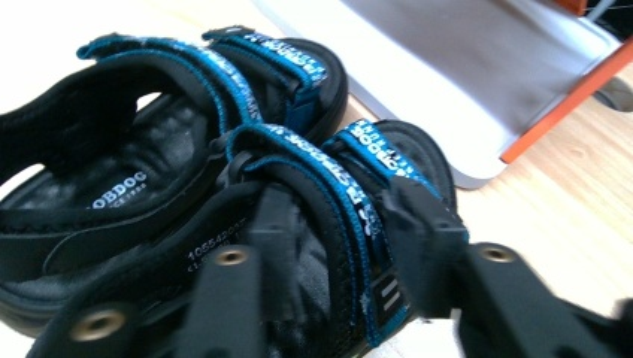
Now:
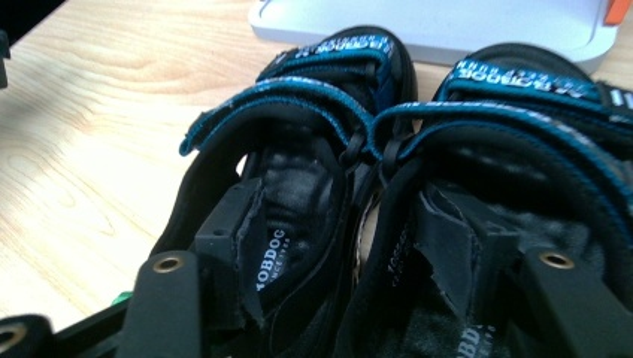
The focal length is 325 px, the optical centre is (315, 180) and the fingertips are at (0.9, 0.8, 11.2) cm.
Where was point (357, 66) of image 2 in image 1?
[285, 76]
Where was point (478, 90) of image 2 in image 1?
[356, 150]
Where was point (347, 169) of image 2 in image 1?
[212, 154]
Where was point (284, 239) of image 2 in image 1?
[141, 183]
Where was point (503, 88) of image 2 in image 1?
[374, 160]
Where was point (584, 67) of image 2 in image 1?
[458, 180]
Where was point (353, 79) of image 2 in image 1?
[277, 85]
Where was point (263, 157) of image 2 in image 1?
[173, 104]
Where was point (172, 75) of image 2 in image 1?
out of view
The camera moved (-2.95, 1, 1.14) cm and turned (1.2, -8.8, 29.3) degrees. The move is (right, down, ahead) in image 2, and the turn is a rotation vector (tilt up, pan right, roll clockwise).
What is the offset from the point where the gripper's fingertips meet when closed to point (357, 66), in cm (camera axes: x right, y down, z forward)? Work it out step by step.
In image 1: (285, 76)
Lens distortion: small
Corrected for the turn = (285, 76) rotated by (-1.2, 8.8, -29.3) degrees = (288, 100)
Shift in x = 288 - 357 = -69 px
Pixels from centre = 288 - 315 = -27 px
Depth = (focal length × move right - pixels from centre × move ahead) / shift = (325 × (-2.95) - (-27) × 1.14) / (-69) = (-958.75 - (-30.78)) / (-69) = -927.97 / (-69) = 13.4 cm
Right of the camera = (x - centre x) × depth / focal length = (357 - 315) × 13.4 / 325 = 1.7 cm
Down from the camera = (y - centre y) × depth / focal length = (66 - 180) × 13.4 / 325 = -4.7 cm
From the fingertips = (right, down, depth) - fingertips = (1.7, -4.7, 13.4) - (0.9, 0.8, 11.2) = (0.8, -5.5, 2.2) cm
Between the fingers? no
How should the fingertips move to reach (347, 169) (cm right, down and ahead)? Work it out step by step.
In image 1: (212, 154)
Lens distortion: small
Corrected for the turn = (212, 154) rotated by (-1.2, 8.8, -29.3) degrees = (265, 201)
Shift in x = 265 - 347 = -82 px
Pixels from centre = 265 - 315 = -50 px
Depth = (focal length × move right - pixels from centre × move ahead) / shift = (325 × (-2.95) - (-50) × 1.14) / (-82) = (-958.75 - (-57)) / (-82) = -901.75 / (-82) = 11.0 cm
Right of the camera = (x - centre x) × depth / focal length = (347 - 315) × 11.0 / 325 = 1.1 cm
Down from the camera = (y - centre y) × depth / focal length = (169 - 180) × 11.0 / 325 = -0.4 cm
From the fingertips = (right, down, depth) - fingertips = (1.1, -0.4, 11.0) - (0.9, 0.8, 11.2) = (0.2, -1.2, -0.2) cm
Between the fingers? maybe
